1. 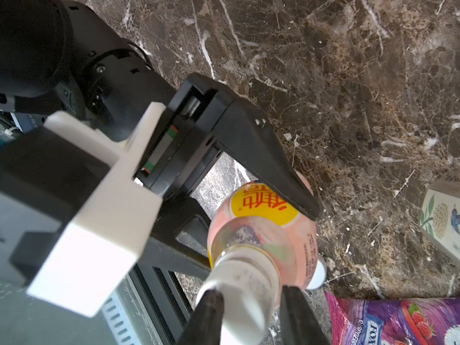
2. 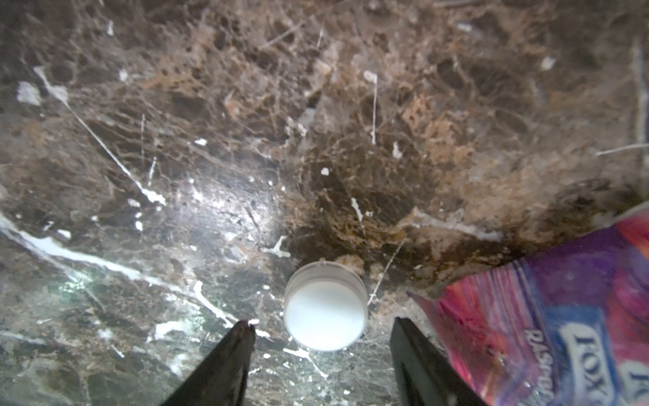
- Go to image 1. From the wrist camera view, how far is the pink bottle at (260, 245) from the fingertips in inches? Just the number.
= 1.3
